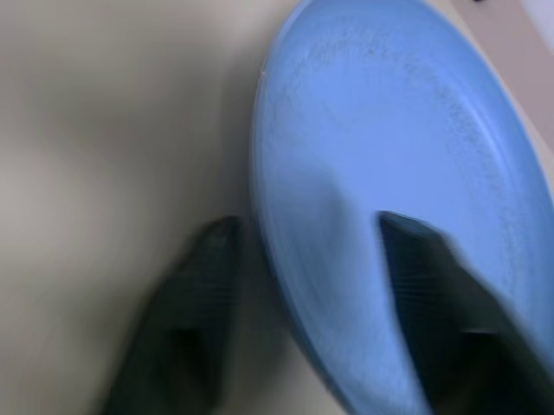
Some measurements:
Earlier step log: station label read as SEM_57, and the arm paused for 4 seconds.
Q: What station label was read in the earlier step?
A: The station label was SEM_57.
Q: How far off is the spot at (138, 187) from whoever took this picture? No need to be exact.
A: 95 mm.
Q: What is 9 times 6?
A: It is 54.
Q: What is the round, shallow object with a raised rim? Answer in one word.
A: Plate
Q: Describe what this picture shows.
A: A blurry close-up shows two dark gripper fingers at the rim of a blue plate on a pale beige surface.
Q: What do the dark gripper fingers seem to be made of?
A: They look like black plastic or rubber, though the blur makes it hard to be certain.
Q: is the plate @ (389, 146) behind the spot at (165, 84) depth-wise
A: Yep.
